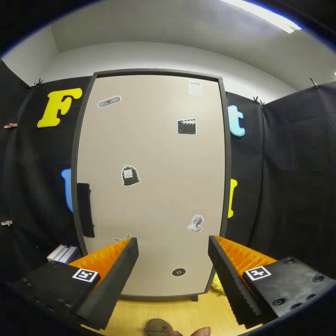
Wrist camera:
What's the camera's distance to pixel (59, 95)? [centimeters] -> It's about 63 centimeters away.
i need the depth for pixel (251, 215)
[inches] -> About 34 inches from the camera.
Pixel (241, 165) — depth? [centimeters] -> Pixel (241, 165) sits about 84 centimeters away.
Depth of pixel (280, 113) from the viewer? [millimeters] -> It's roughly 749 millimeters from the lens.
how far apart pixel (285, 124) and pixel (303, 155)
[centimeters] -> Around 26 centimeters, point to point.
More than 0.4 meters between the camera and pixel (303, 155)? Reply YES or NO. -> YES.
